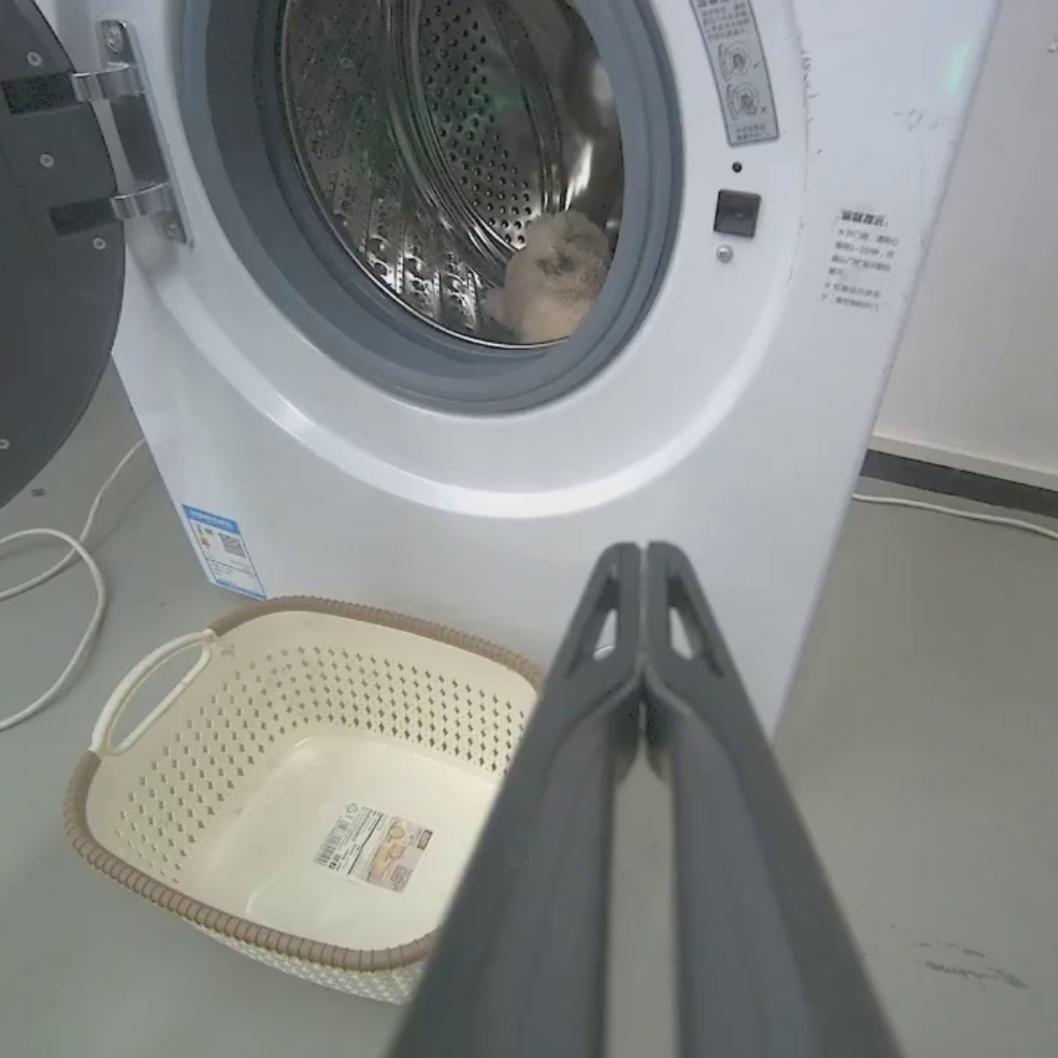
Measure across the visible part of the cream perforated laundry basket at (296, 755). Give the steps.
True size: about 25.5 cm
Edges: (219, 940), (359, 607)
Size in pixels = sqrt((359 - 219)^2 + (940 - 607)^2) = 361 px
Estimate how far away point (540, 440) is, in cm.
51.9
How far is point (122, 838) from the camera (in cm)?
49.0
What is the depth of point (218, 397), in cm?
58.9
